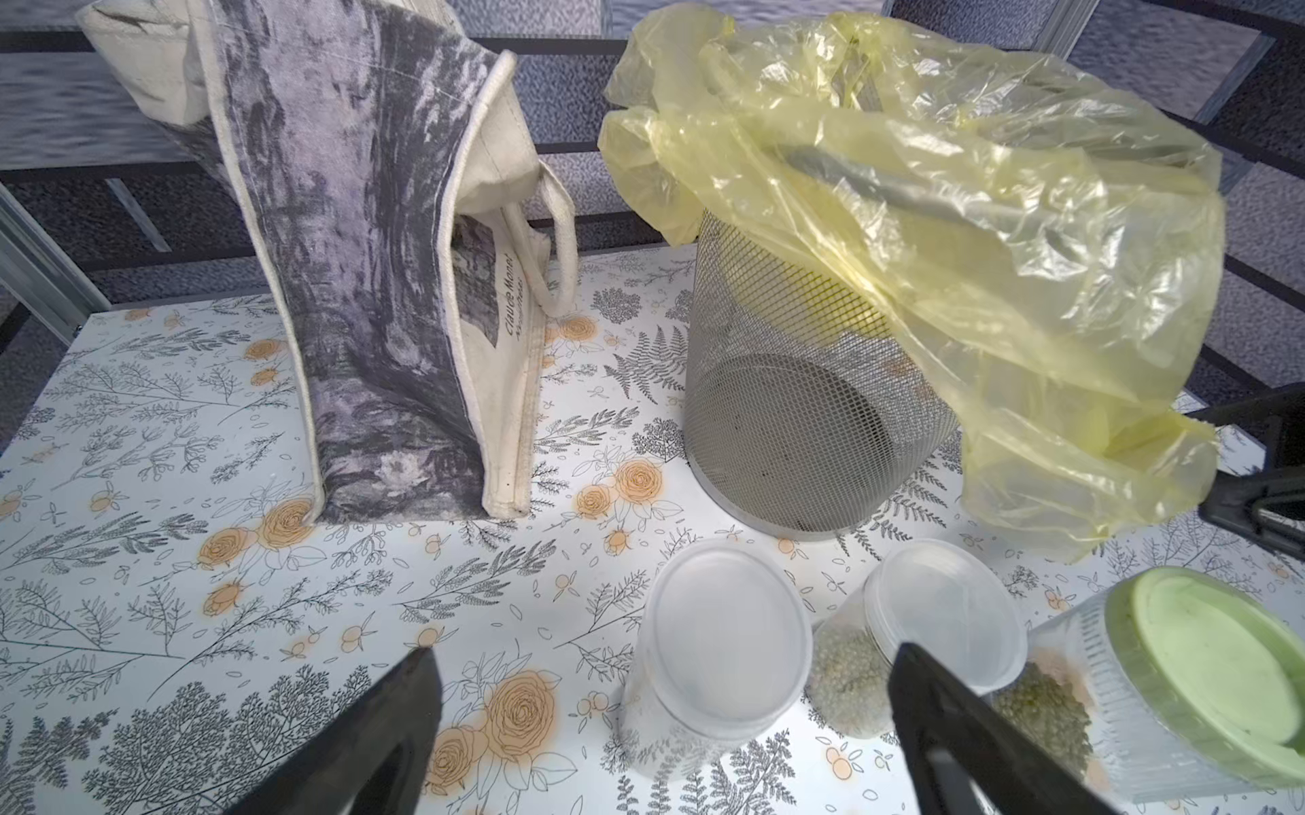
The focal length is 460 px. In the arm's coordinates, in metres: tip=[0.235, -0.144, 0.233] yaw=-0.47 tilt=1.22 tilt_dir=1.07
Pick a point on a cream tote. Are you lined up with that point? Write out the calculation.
Cream tote: pixel (367, 246)
Going straight down, the gripper lands at: (627, 787)
Error right in the picture ≈ -0.166 m
Error up in the picture ≈ 0.218 m
Picture right, in the arm's axes = (cos(yaw), sin(yaw)) = (cos(-0.47), sin(-0.47)) = (0.892, -0.453)
Picture up, in the arm's axes = (-sin(yaw), cos(yaw)) = (0.453, 0.892)
Move = error right × picture right + error up × picture up = -0.166 × (0.892, -0.453) + 0.218 × (0.453, 0.892) = (-0.049, 0.270) m
Target = tip + move = (0.235, -0.144) + (-0.049, 0.270) = (0.186, 0.126) m
Distance to move = √((-0.049)² + 0.270²) = 0.274 m
Lined up (within 0.02 m)? 0.274 ≥ 0.02, so no
